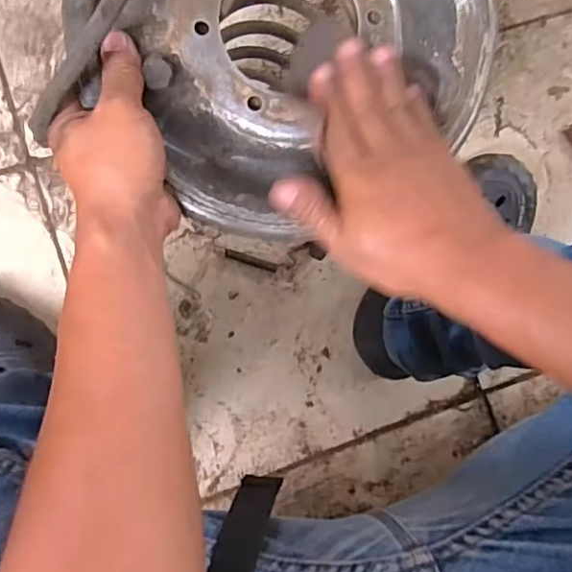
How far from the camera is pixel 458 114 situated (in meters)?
0.396

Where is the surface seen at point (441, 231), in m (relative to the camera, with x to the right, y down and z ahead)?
(0.083, -0.030, 0.329)

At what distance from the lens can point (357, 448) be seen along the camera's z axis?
709 millimetres

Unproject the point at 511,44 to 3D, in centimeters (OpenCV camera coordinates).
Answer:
(27.5, -29.8, 73.5)

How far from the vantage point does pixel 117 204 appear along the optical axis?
0.316 metres

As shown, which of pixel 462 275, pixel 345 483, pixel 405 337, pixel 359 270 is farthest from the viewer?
pixel 345 483

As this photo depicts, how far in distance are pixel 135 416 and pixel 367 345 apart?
0.426 m

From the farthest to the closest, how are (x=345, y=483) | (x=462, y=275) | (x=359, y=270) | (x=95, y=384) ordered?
(x=345, y=483), (x=359, y=270), (x=462, y=275), (x=95, y=384)

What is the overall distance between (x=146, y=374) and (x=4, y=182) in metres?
0.443

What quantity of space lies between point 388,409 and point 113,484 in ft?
1.621

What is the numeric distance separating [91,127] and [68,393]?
0.143 metres

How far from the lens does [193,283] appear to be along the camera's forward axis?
2.209 ft

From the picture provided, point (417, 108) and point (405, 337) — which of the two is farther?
point (405, 337)

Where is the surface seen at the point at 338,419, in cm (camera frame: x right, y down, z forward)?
(5.8, 14.7, 70.3)

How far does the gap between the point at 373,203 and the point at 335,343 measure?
1.221 feet

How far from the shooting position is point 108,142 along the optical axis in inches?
12.66

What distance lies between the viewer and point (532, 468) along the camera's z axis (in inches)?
14.87

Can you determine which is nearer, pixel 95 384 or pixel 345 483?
pixel 95 384

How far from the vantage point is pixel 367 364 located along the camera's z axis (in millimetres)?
682

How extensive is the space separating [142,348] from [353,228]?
136 mm

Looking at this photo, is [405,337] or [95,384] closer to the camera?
[95,384]

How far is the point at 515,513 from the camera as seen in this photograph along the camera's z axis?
0.363 metres

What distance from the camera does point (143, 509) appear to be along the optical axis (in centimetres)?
26.0
